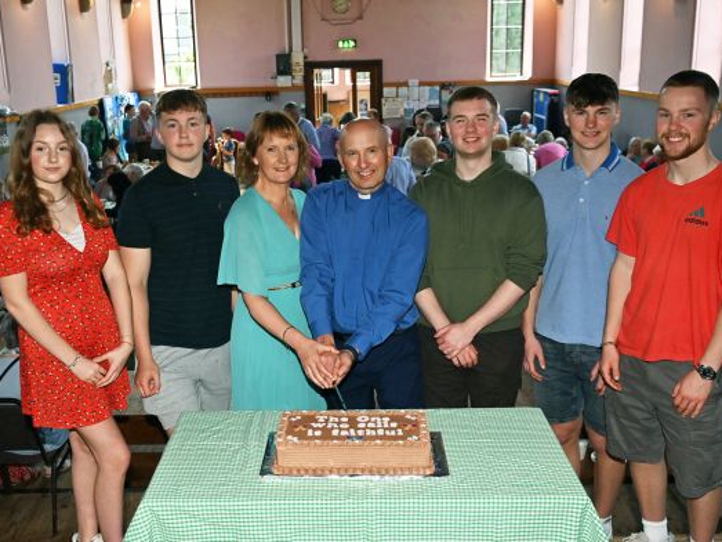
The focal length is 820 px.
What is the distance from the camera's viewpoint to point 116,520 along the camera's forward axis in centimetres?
270

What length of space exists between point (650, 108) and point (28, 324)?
35.6 feet

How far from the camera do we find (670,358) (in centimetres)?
260

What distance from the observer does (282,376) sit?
2.85 meters

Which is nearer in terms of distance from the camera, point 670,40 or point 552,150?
point 552,150

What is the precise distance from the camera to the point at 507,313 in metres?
2.92

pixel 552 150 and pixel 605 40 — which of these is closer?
pixel 552 150

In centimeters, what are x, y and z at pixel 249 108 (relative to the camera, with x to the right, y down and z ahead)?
(-232, -337, 1709)

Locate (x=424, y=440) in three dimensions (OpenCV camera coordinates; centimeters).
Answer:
(16, 42, 207)

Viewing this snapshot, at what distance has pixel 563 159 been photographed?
118 inches

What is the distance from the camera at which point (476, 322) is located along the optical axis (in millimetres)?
2817

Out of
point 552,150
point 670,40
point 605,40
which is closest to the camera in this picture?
point 552,150

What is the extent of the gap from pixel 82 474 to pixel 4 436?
127 centimetres

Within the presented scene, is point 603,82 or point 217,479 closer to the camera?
point 217,479

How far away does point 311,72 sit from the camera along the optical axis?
1691 centimetres

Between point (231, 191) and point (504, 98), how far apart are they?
1460cm

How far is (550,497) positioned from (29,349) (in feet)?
5.30

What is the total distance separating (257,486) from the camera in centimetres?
201

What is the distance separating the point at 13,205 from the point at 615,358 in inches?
77.0

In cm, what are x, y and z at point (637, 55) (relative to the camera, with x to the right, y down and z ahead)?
(425, -331, 1277)

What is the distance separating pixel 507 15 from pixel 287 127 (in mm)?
15106

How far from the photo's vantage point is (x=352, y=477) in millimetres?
2037

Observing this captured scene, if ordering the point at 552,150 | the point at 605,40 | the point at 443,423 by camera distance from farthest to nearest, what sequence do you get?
the point at 605,40
the point at 552,150
the point at 443,423
